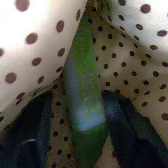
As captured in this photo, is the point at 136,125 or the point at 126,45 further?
the point at 126,45

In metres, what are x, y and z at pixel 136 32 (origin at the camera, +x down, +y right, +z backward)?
(-0.030, 0.031, -0.082)

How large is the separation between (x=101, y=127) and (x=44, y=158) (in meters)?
0.042

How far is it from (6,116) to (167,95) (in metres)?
0.100

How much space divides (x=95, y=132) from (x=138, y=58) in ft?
0.209

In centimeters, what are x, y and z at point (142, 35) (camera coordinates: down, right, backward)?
(-2.8, 3.4, -8.3)

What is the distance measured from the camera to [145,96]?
10.6 cm

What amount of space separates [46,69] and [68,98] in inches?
1.17

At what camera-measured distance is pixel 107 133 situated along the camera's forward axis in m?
0.095

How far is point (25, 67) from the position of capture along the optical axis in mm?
57

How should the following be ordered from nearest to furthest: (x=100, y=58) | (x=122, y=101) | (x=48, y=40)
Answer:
(x=48, y=40) → (x=122, y=101) → (x=100, y=58)

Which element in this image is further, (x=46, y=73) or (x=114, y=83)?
(x=114, y=83)

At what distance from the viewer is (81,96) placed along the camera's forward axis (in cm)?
9.0

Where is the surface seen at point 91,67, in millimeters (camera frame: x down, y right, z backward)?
(-11, 5, -91)

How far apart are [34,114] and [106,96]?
47mm

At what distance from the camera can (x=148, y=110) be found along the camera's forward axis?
0.318 ft

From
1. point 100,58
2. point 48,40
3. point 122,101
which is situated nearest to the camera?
point 48,40

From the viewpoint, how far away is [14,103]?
65 mm

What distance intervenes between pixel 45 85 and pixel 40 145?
0.034m

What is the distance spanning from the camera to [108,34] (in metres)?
0.110

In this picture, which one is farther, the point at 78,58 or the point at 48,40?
the point at 78,58

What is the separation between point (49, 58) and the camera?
6.4 centimetres

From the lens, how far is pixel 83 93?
9.0 centimetres
